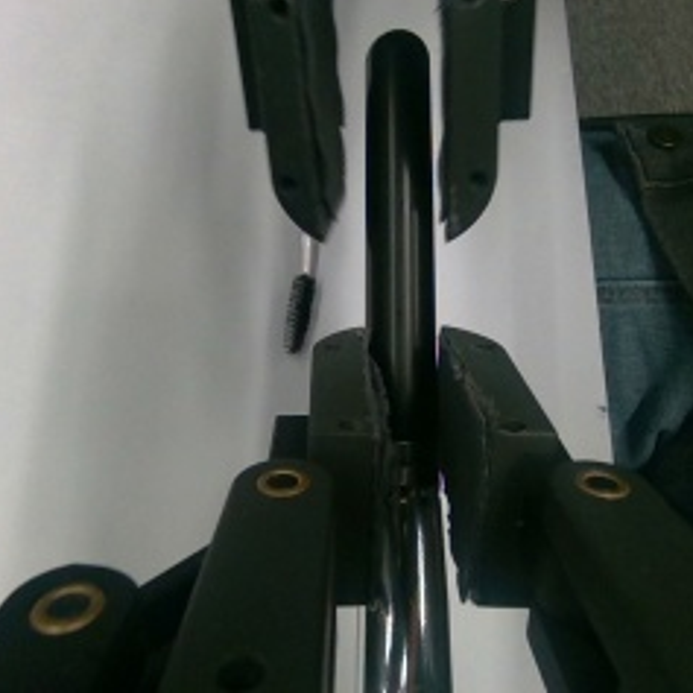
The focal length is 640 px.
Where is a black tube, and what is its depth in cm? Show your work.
Location: (396, 103)
Edge pixels: (400, 33), (400, 440)
Span in pixels = 440 - 33 = 407 px
True span ≈ 6.3 cm
Distance from the camera = focal length * true span / span in pixels = 640 * 6.3 / 407 = 9.9 cm
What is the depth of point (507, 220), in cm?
21.4
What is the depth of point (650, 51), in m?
0.909
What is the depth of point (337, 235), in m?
0.218
